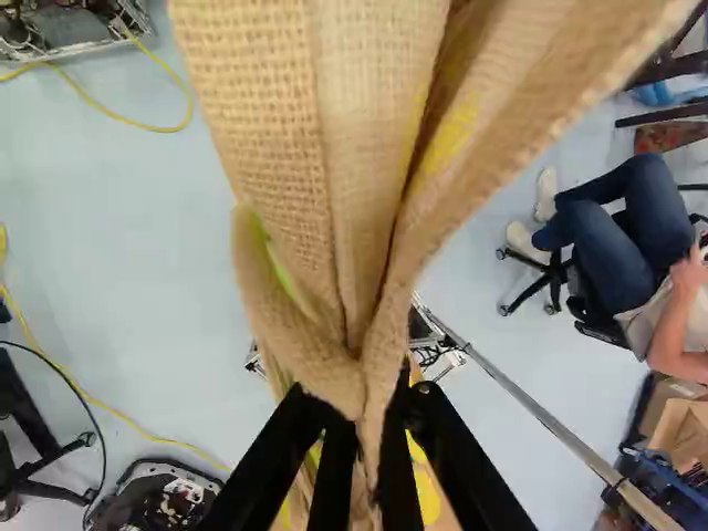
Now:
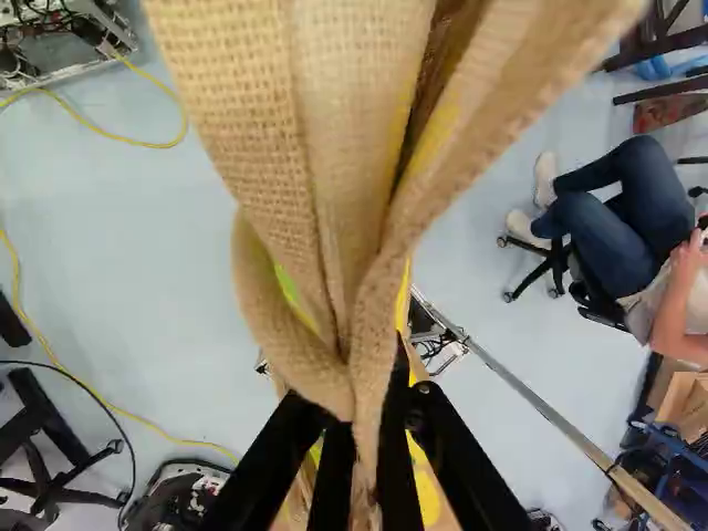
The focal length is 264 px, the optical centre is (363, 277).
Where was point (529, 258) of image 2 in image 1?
[527, 272]
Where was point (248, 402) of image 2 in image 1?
[230, 402]
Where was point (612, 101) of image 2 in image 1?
[614, 123]
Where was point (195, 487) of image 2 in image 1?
[166, 489]
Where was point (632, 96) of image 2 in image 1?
[634, 120]
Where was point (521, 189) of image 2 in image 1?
[522, 203]
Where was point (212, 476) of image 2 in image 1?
[186, 478]
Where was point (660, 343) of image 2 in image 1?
[658, 360]
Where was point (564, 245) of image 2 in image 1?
[563, 260]
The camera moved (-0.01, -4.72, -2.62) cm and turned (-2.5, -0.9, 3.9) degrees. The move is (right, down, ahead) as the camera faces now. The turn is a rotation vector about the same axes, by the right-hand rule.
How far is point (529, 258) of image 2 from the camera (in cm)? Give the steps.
Same point in image 1: (527, 272)
Lens distortion: small
Corrected for the turn = (527, 272) rotated by (2.5, 0.9, -3.9) degrees = (532, 249)
Parallax in y = 249 - 258 = -9 px, too small to triangulate
Estimated depth ~ 153.6 cm
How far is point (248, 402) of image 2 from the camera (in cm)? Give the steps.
Same point in image 1: (230, 402)
Lens distortion: small
Corrected for the turn = (230, 402) rotated by (2.5, 0.9, -3.9) degrees = (246, 396)
Parallax in y = 396 - 402 = -6 px, too small to triangulate
Estimated depth ~ 143.9 cm
